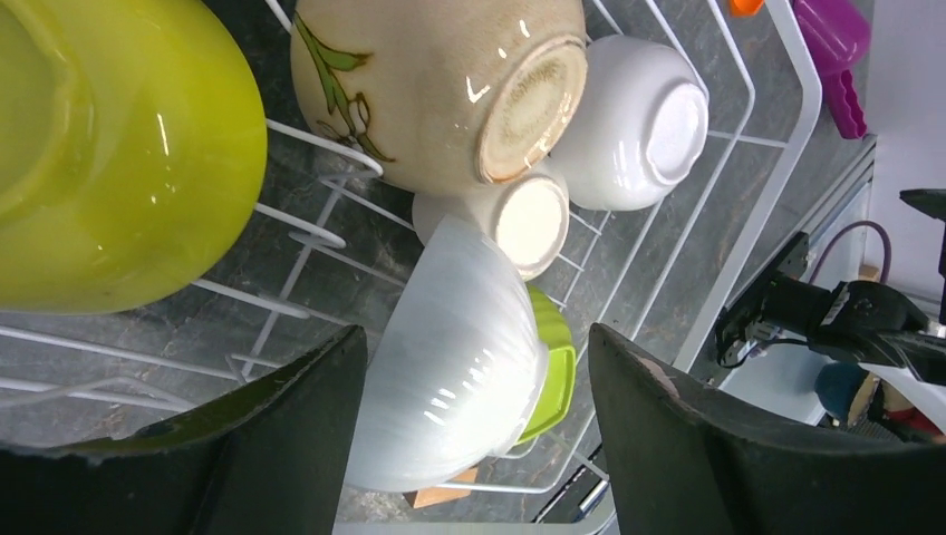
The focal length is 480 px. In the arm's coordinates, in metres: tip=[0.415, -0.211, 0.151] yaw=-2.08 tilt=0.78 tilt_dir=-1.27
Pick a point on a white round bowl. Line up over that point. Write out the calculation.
White round bowl: pixel (517, 211)
Spot straight below the gripper: (452, 314)
Gap right in the image ≈ 0.075 m
Gap up in the image ≈ 0.013 m
Image right, in the arm's axes = (cos(yaw), sin(yaw)) = (cos(-2.08), sin(-2.08)) = (-0.487, -0.873)
Image up, in the arm's axes = (-sin(yaw), cos(yaw)) = (0.873, -0.487)
Move = gap right × image right + gap up × image up = 0.075 × (-0.487, -0.873) + 0.013 × (0.873, -0.487) = (-0.025, -0.072) m
Target = tip + move = (0.415, -0.211) + (-0.025, -0.072) = (0.390, -0.283) m
Distance to move = √((-0.025)² + (-0.072)²) = 0.076 m
Lined up already (within 0.02 m)? 0.076 ≥ 0.02, so no
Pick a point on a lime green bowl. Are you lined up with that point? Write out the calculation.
Lime green bowl: pixel (553, 406)
Spot straight below the gripper: (452, 314)
Gap right in the image ≈ 0.110 m
Gap up in the image ≈ -0.119 m
Image right, in the arm's axes = (cos(yaw), sin(yaw)) = (cos(-2.08), sin(-2.08)) = (-0.487, -0.873)
Image up, in the arm's axes = (-sin(yaw), cos(yaw)) = (0.873, -0.487)
Move = gap right × image right + gap up × image up = 0.110 × (-0.487, -0.873) + (-0.119) × (0.873, -0.487) = (-0.157, -0.038) m
Target = tip + move = (0.415, -0.211) + (-0.157, -0.038) = (0.258, -0.249) m
Distance to move = √((-0.157)² + (-0.038)²) = 0.162 m
Lined up (within 0.02 m)? 0.162 ≥ 0.02, so no
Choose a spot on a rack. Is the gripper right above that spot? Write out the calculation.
Rack: pixel (123, 389)
Spot straight below the gripper: (452, 314)
Gap right in the image ≈ -0.105 m
Gap up in the image ≈ -0.058 m
Image right, in the arm's axes = (cos(yaw), sin(yaw)) = (cos(-2.08), sin(-2.08)) = (-0.487, -0.873)
Image up, in the arm's axes = (-sin(yaw), cos(yaw)) = (0.873, -0.487)
Move = gap right × image right + gap up × image up = -0.105 × (-0.487, -0.873) + (-0.058) × (0.873, -0.487) = (0.001, 0.120) m
Target = tip + move = (0.415, -0.211) + (0.001, 0.120) = (0.416, -0.091) m
Distance to move = √(0.001² + 0.120²) = 0.120 m
Lined up (within 0.02 m)? 0.120 ≥ 0.02, so no
